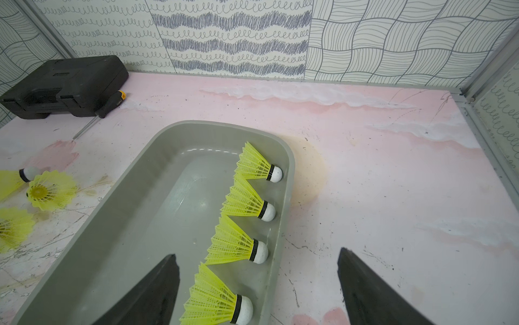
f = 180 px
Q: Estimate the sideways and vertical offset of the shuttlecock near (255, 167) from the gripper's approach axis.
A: 6 mm to the left / 56 mm down
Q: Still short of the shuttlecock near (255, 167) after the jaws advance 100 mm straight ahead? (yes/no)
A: yes
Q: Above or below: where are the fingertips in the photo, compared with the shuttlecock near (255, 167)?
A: below
